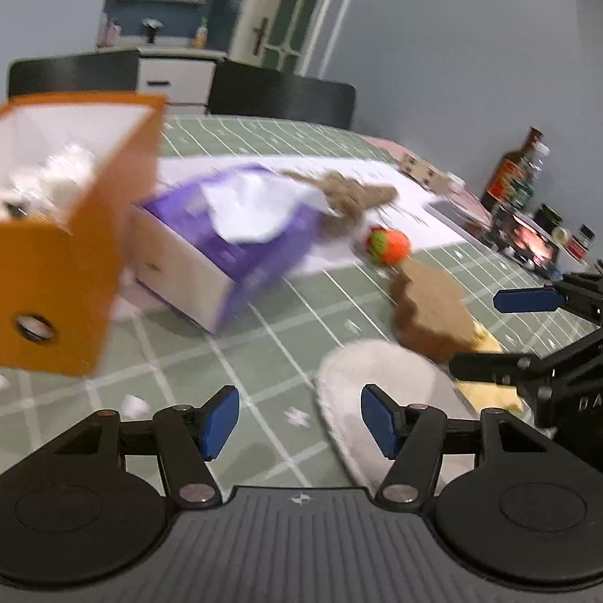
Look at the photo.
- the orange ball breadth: 2.0 inches
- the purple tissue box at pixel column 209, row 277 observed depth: 8.2 inches
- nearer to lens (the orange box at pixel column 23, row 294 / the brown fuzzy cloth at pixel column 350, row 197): the orange box
